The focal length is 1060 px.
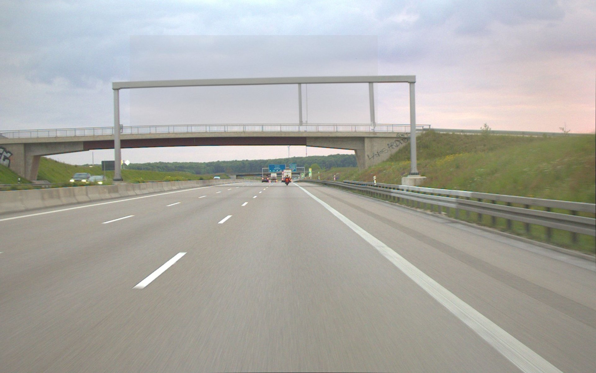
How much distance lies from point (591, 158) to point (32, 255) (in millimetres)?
25716

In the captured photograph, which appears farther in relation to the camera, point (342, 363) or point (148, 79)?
point (148, 79)

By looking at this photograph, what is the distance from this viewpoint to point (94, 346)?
9376 millimetres

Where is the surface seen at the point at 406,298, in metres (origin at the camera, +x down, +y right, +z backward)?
(1.40, 1.34, -12.92)

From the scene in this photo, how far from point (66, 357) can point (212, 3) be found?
65.5m

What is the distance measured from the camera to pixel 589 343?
9.62 m

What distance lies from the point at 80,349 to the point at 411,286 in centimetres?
619

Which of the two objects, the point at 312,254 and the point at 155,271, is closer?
the point at 155,271

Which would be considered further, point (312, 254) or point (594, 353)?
point (312, 254)

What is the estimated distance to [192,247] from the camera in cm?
2141

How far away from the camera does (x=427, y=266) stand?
57.3ft

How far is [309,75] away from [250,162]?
23.5 ft

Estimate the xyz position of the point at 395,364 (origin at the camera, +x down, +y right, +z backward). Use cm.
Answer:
(147, 81, -865)

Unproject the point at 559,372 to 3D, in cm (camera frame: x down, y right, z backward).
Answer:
(146, 204, -823)

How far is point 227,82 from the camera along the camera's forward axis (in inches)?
2887

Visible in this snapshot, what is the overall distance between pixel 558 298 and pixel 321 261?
5676 millimetres

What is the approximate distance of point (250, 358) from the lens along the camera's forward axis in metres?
8.78

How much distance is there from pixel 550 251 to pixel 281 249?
17.1ft

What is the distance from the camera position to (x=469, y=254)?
19928 millimetres

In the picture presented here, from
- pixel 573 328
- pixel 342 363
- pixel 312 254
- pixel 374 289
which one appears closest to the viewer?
pixel 342 363

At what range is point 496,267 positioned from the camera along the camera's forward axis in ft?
57.2

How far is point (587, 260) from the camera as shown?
1869 centimetres

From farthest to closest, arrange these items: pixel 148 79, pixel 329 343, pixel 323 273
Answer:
pixel 148 79, pixel 323 273, pixel 329 343
